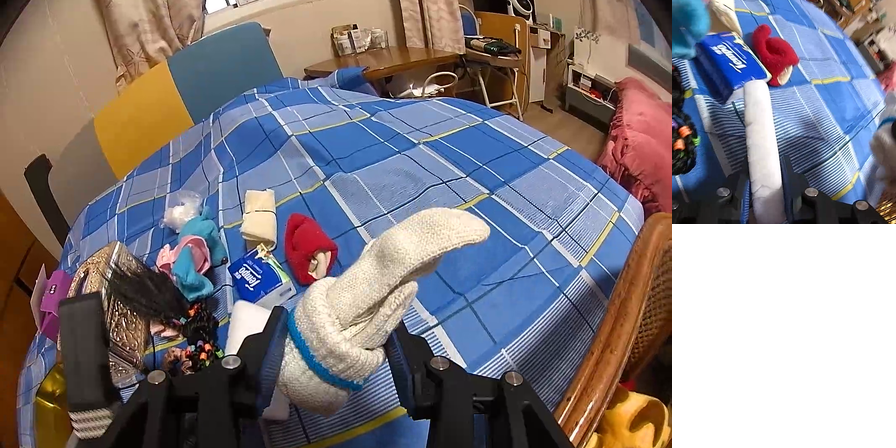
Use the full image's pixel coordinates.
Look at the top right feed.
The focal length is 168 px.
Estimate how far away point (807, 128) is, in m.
0.20
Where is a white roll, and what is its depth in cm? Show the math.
Location: (761, 143)
Edges: (747, 155), (778, 150)
Size in pixels = √((778 − 747)² + (155 − 150)²) = 31 px
Physical size ≈ 1.9 cm
Depth = focal length × physical size ÷ size in pixels = 168 × 1.9 ÷ 31 = 10.3 cm
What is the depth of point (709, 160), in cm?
12.5
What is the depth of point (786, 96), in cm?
21.0
